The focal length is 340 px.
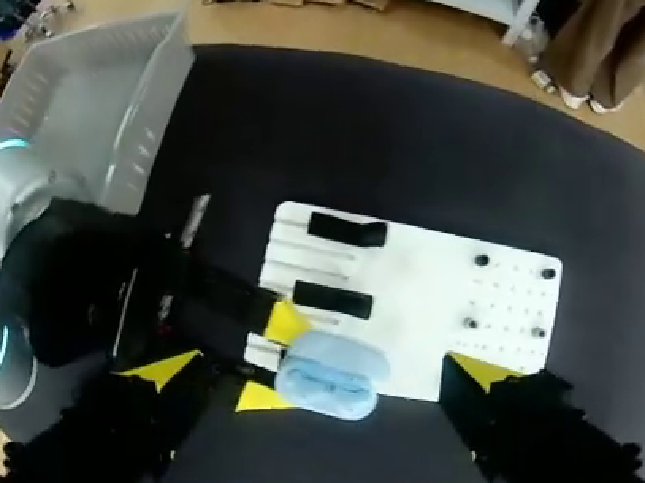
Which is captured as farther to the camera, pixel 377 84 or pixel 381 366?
pixel 377 84

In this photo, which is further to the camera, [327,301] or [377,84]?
[377,84]

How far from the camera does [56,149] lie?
36.6 centimetres

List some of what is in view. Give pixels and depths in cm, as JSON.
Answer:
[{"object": "case", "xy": [332, 374], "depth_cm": 14.2}]

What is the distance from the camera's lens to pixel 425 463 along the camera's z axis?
0.272m

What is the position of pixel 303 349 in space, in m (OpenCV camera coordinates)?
(-0.009, 0.047, 0.142)

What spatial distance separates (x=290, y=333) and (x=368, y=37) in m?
1.364

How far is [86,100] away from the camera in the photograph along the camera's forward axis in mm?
372

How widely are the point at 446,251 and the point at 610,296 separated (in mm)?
228

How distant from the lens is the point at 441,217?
0.307 meters

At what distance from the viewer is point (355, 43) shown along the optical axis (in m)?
1.181

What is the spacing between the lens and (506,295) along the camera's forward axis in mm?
286

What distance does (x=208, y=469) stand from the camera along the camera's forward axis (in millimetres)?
284

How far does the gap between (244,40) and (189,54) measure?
1112 mm

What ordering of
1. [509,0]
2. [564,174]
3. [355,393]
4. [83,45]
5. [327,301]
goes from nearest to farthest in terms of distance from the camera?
1. [355,393]
2. [327,301]
3. [564,174]
4. [83,45]
5. [509,0]

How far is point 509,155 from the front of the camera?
1.021 feet

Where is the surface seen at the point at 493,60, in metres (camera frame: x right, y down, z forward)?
(0.709, -0.760, 1.122)

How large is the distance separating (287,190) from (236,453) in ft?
0.898
